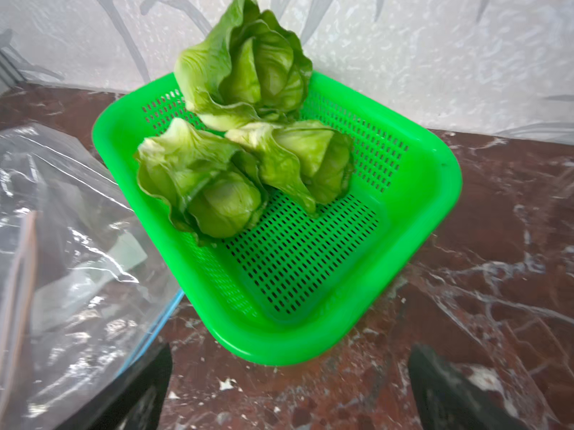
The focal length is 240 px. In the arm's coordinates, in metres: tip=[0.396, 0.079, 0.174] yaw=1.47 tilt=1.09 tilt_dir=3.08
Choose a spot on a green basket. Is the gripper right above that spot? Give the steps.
Green basket: pixel (287, 282)
Going straight down, the gripper lands at: (301, 383)
Gap right in the image ≈ -0.014 m
Gap up in the image ≈ 0.089 m
Image right, in the arm's axes = (cos(yaw), sin(yaw)) = (cos(1.47), sin(1.47)) = (0.101, 0.995)
Image up, in the arm's axes = (-sin(yaw), cos(yaw)) = (-0.995, 0.101)
Move = gap right × image right + gap up × image up = -0.014 × (0.101, 0.995) + 0.089 × (-0.995, 0.101) = (-0.090, -0.005) m
Goal = tip + move = (0.396, 0.079) + (-0.090, -0.005) = (0.306, 0.074) m
Distance to move = √((-0.090)² + (-0.005)²) = 0.090 m
Lined up (within 0.02 m)? 0.090 ≥ 0.02, so no
